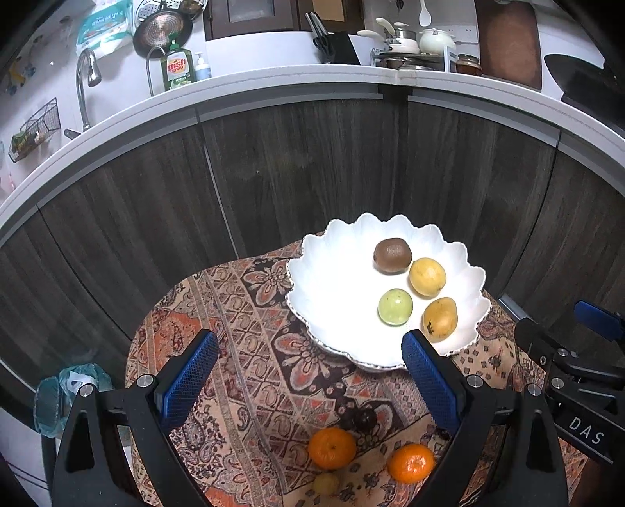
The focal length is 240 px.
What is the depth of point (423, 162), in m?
0.467
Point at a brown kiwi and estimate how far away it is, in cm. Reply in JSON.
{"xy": [391, 256], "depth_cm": 35.4}
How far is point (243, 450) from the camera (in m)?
0.200
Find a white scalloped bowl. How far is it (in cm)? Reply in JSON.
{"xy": [335, 295], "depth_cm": 35.3}
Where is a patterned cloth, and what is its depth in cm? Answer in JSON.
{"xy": [272, 388], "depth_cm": 26.3}
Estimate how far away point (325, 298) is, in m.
0.343
